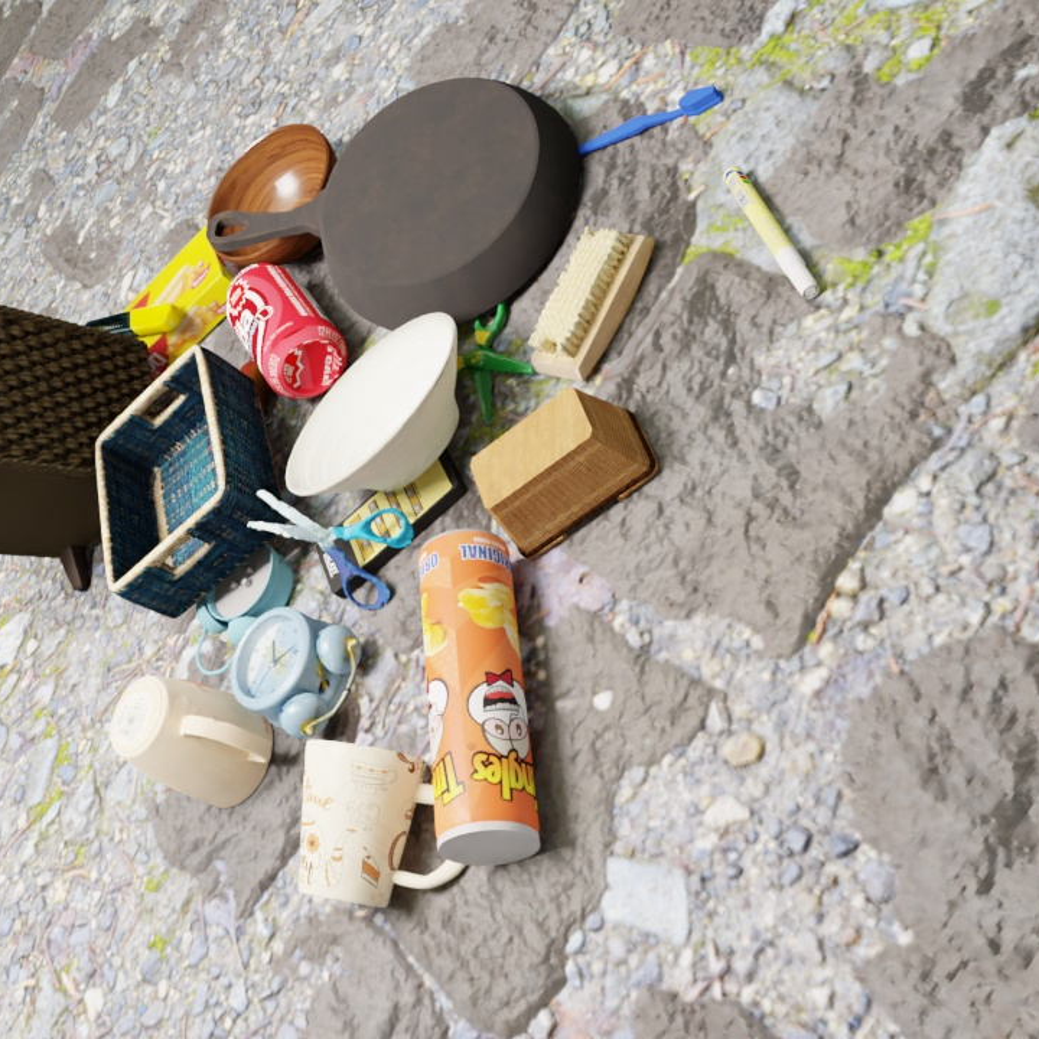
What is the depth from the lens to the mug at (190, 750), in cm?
99.2
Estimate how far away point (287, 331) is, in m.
1.13
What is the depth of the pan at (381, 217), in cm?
110.5
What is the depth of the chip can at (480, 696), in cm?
85.2
